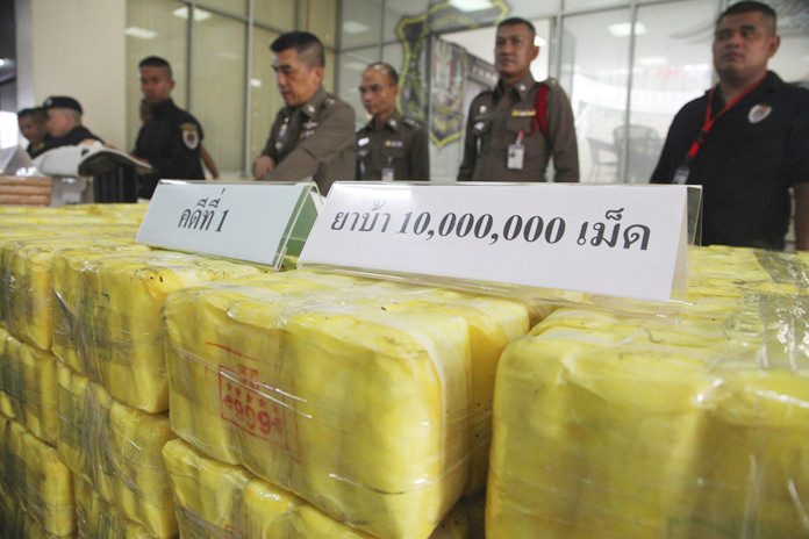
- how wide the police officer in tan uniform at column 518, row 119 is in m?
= 0.43
